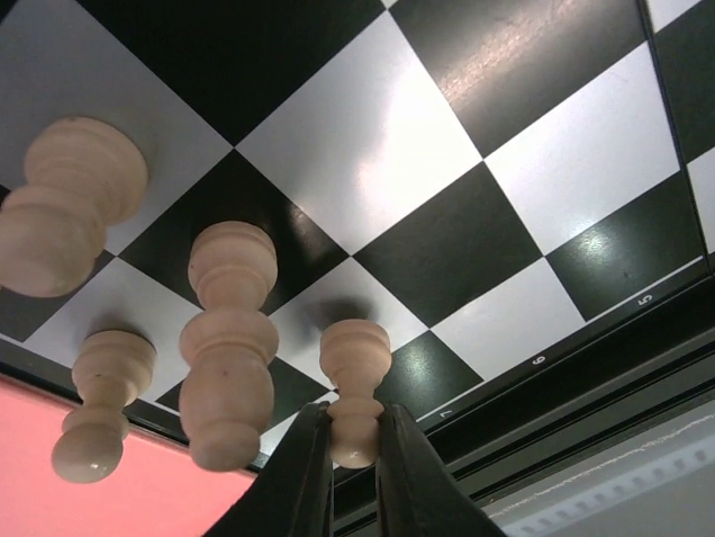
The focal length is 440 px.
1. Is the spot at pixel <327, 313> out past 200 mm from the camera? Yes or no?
no
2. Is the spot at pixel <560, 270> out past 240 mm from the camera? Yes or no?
no
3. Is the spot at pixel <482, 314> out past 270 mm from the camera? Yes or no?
no
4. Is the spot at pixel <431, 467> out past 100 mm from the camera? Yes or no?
no
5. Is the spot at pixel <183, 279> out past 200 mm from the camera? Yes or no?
no
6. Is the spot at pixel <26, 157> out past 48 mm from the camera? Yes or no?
yes
